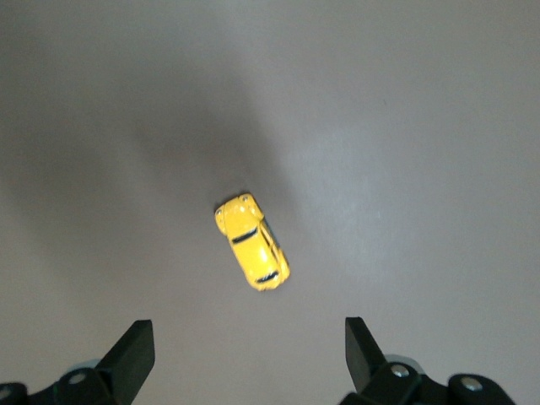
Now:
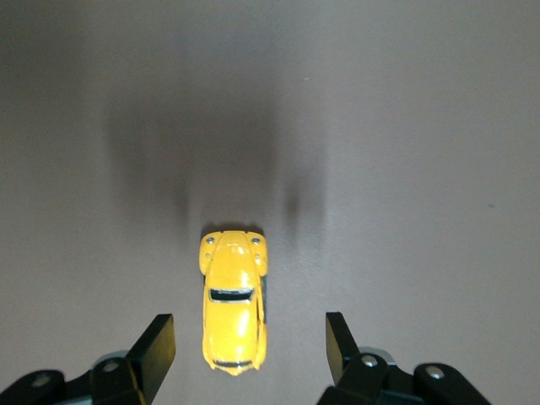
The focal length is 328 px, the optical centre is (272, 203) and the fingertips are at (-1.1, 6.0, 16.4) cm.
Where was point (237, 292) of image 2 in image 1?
[247, 233]
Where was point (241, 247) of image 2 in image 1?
[240, 207]
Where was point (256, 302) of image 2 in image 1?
[262, 234]
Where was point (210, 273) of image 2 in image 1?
[227, 230]
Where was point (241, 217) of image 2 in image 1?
[233, 189]
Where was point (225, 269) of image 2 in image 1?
[235, 224]
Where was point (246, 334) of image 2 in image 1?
[265, 255]
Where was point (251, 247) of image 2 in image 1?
[244, 204]
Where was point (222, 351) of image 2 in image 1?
[258, 272]
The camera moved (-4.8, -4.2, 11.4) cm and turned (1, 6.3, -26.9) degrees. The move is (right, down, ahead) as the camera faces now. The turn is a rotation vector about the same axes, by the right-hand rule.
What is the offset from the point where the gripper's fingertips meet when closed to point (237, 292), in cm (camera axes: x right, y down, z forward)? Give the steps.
Same point in image 1: (247, 233)
Lens distortion: small
Corrected for the turn = (247, 233) rotated by (-1, -6.3, 26.9) degrees = (199, 216)
Parallax in y = 216 - 292 = -76 px
Pixels from centre = 216 - 203 = 13 px
Depth = (focal length * move down - pixels from centre * move ahead) / parallax = (328 * (-4.2) - 13 * 11.4) / (-76) = (-1377.6 - 148.2) / (-76) = -1525.8 / (-76) = 20.1 cm
Right of the camera = (x - centre x) * depth / focal length = (237 - 272) * 20.1 / 328 = -2.1 cm
Down from the camera = (y - centre y) * depth / focal length = (292 - 203) * 20.1 / 328 = 5.5 cm
From the fingertips = (right, down, depth) - fingertips = (-2.1, 5.5, 20.1) - (-1.1, 6.0, 16.4) = (-1.0, -0.5, 3.7) cm
If I closed now, would that point be between the fingertips? no
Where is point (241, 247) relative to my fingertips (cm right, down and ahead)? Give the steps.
Same point in image 1: (240, 207)
Lens distortion: small
Corrected for the turn = (240, 207) rotated by (-1, -6.3, 26.9) degrees = (205, 189)
Parallax in y = 189 - 247 = -58 px
Pixels from centre = 189 - 203 = -14 px
Depth = (focal length * move down - pixels from centre * move ahead) / parallax = (328 * (-4.2) - (-14) * 11.4) / (-58) = (-1377.6 - (-159.6)) / (-58) = -1218 / (-58) = 21.0 cm
Right of the camera = (x - centre x) * depth / focal length = (241 - 272) * 21.0 / 328 = -2.0 cm
Down from the camera = (y - centre y) * depth / focal length = (247 - 203) * 21.0 / 328 = 2.8 cm
From the fingertips = (right, down, depth) - fingertips = (-2.0, 2.8, 21.0) - (-1.1, 6.0, 16.4) = (-0.9, -3.2, 4.6) cm
If I closed now, would that point be between the fingertips? no
